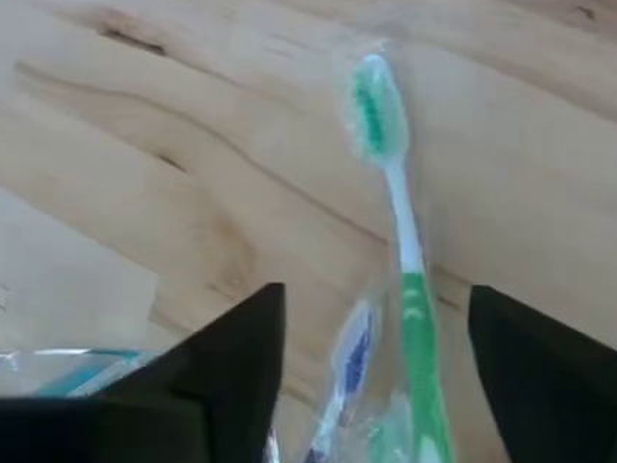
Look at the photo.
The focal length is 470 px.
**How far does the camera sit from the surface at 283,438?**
18.5 centimeters.

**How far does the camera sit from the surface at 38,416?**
3.7 centimeters.

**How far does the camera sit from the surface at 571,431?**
6.6 centimeters.

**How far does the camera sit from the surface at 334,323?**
16.7 centimeters.

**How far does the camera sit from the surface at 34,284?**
21.3 centimeters.

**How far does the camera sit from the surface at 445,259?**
14.9 centimeters.

